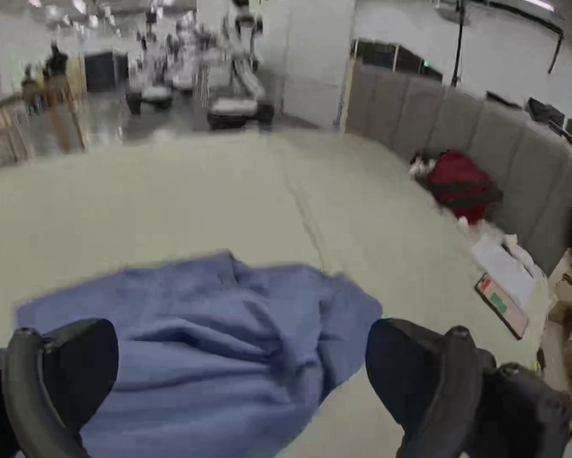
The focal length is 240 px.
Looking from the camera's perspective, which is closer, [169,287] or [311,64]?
[169,287]

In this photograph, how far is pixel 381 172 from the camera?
0.762 metres

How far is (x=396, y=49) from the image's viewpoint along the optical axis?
281.9 centimetres

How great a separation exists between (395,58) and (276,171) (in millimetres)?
3851

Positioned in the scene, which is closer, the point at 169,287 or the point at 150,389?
the point at 150,389

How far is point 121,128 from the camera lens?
232.2 centimetres

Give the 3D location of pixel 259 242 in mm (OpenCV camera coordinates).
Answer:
(-47, 24, 414)

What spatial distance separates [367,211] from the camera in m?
0.553

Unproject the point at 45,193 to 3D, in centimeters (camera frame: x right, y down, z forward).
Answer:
(-63.3, -8.0, 39.8)

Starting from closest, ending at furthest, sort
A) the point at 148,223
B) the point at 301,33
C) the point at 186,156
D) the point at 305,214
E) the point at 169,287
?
the point at 169,287
the point at 148,223
the point at 305,214
the point at 186,156
the point at 301,33

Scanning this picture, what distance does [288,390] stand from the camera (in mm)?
216

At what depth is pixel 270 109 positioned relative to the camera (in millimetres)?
2216

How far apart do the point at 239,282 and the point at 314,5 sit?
10.512ft

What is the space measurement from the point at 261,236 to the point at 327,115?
2638 mm

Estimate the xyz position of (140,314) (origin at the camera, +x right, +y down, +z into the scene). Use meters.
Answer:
(-0.174, 0.111, 0.244)

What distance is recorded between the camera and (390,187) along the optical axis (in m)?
0.680

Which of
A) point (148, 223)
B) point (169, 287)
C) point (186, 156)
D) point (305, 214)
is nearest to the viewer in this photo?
point (169, 287)

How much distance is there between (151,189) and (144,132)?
2351 millimetres

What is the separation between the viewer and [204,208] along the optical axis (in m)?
0.466

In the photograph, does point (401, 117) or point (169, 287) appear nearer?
point (169, 287)

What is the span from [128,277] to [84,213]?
24.7 centimetres

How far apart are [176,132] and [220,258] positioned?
241.7cm

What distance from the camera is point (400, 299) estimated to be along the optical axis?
0.357 meters
